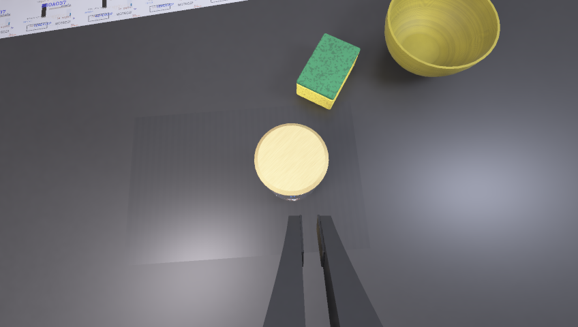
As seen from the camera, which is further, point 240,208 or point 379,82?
point 379,82

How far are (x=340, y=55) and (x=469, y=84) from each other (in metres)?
0.210

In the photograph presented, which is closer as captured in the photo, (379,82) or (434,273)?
(434,273)

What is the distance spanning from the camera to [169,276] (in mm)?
309

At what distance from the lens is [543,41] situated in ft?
1.212

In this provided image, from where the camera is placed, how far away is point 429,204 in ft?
1.052

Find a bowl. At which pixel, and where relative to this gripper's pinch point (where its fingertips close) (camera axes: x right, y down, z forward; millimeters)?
(440, 34), offset (230, -240, 236)

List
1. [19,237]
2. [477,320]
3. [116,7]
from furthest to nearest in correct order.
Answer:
[116,7] > [19,237] > [477,320]

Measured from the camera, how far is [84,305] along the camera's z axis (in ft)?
0.999

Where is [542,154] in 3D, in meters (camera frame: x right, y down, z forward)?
(0.363, -0.013, 0.332)

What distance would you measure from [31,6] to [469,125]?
2006 mm

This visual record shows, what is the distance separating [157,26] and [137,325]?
0.453 m

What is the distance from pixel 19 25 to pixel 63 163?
153.3 cm

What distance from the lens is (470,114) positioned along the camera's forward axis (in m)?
0.347

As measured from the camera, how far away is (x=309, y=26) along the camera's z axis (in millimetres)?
386

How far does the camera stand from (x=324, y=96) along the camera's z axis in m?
0.324

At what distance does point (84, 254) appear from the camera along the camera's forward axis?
318 mm

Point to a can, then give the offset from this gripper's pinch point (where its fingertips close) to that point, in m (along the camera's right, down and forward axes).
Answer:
(291, 161), offset (-0.009, -0.036, 0.092)

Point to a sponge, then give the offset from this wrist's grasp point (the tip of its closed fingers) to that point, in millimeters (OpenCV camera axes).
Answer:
(326, 71), offset (42, -164, 193)

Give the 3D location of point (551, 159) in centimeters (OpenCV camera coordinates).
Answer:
(37.4, -0.6, 33.0)
